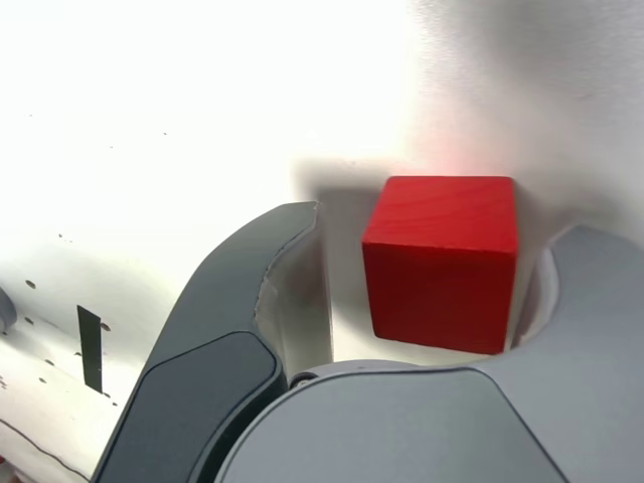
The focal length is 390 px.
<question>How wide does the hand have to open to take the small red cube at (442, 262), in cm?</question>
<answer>about 3.9 centimeters</answer>
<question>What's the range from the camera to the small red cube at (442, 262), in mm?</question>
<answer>about 103 millimeters</answer>
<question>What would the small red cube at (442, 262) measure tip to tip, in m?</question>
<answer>about 0.054 meters</answer>
